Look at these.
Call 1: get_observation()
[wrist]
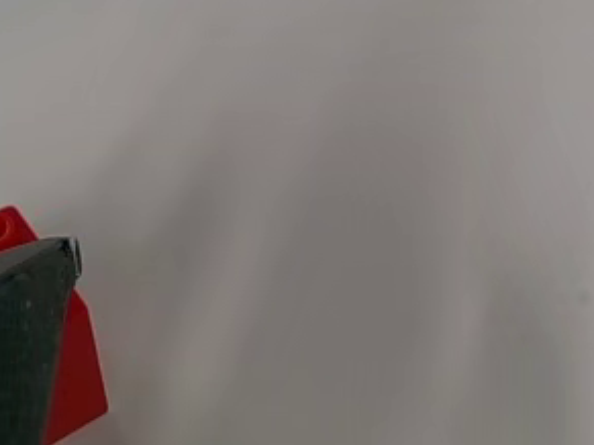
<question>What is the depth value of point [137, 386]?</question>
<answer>Approx. 0.179 m.</answer>
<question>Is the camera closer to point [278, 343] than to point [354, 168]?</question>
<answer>Yes.</answer>
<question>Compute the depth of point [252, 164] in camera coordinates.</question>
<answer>Approx. 0.226 m.</answer>
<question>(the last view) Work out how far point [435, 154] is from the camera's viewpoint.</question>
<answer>Approx. 0.233 m.</answer>
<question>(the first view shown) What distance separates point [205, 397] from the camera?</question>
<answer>Approx. 0.178 m.</answer>
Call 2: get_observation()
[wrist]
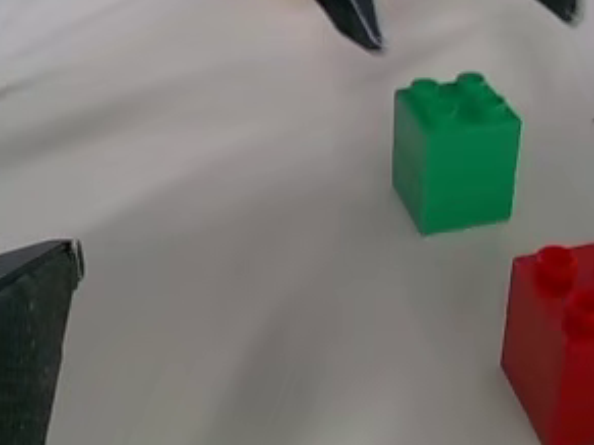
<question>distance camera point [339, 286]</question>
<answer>Approx. 0.241 m.</answer>
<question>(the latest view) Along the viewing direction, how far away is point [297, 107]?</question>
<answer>Approx. 0.323 m.</answer>
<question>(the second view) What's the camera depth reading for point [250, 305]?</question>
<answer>Approx. 0.237 m.</answer>
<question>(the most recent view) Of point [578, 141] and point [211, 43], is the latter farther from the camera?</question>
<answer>Yes.</answer>
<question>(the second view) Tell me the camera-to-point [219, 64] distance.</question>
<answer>Approx. 0.360 m.</answer>
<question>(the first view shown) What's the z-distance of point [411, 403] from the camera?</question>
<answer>Approx. 0.178 m.</answer>
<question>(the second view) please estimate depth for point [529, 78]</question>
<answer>Approx. 0.324 m.</answer>
